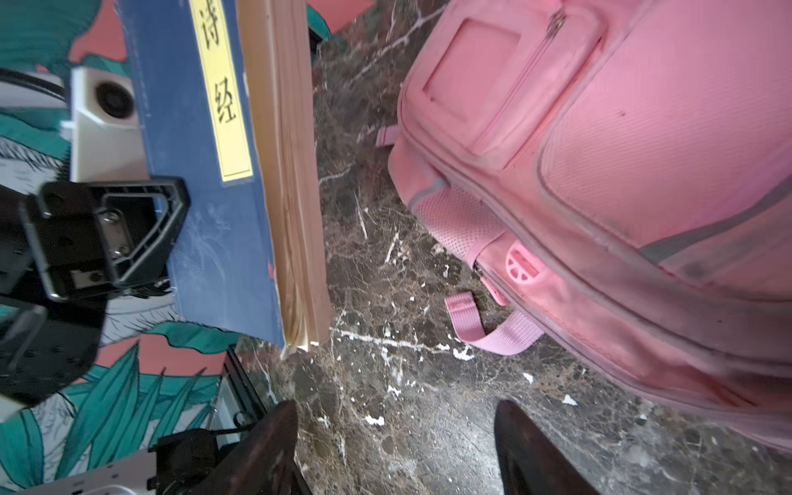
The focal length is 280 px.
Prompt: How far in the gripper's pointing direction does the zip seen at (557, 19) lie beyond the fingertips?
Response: Roughly 187mm.

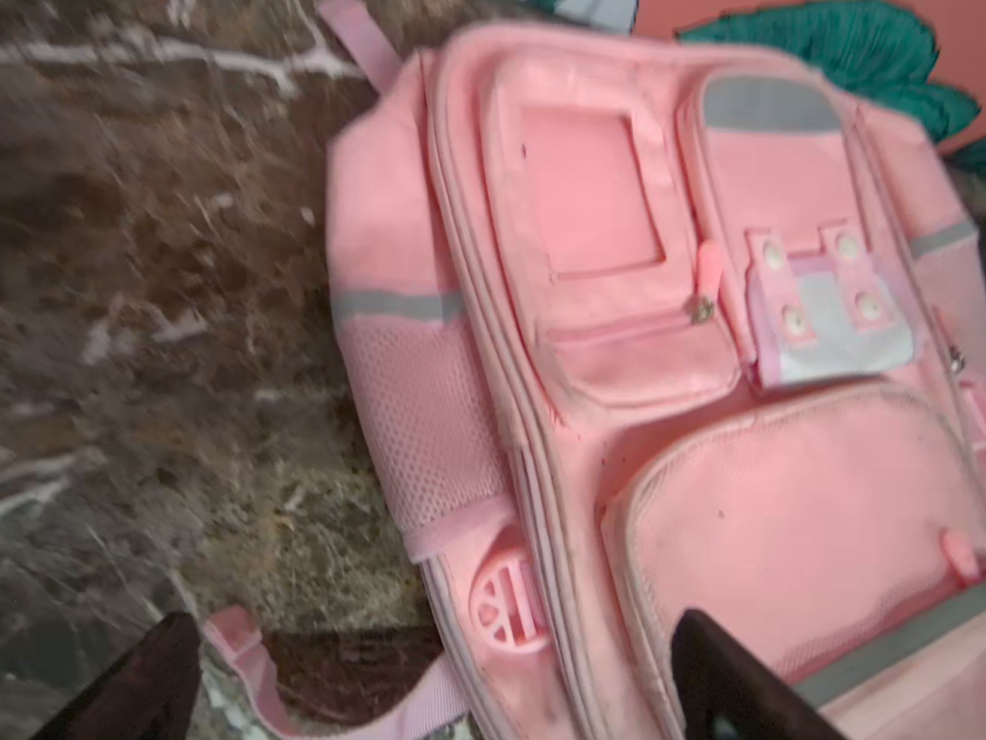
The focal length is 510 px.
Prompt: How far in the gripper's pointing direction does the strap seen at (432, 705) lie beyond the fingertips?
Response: Roughly 51mm.

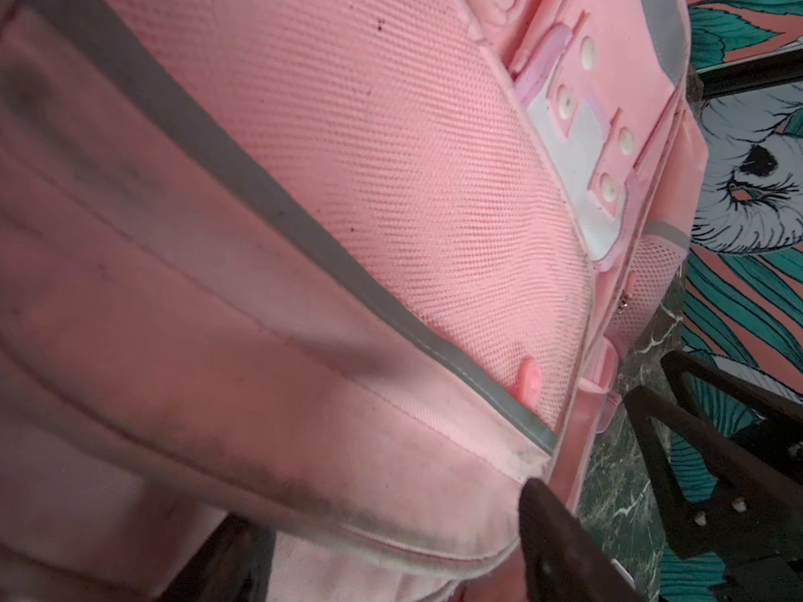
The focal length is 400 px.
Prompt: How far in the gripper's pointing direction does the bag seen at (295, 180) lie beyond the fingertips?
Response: Roughly 33mm.

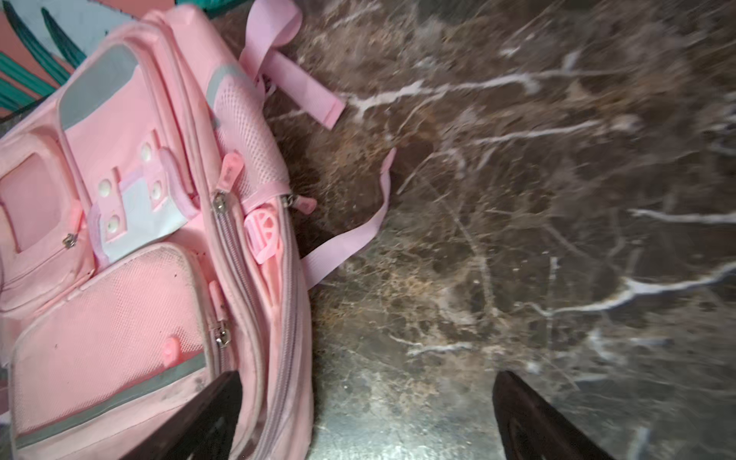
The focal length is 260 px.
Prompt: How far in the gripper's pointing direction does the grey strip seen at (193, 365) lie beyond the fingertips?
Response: Roughly 61mm.

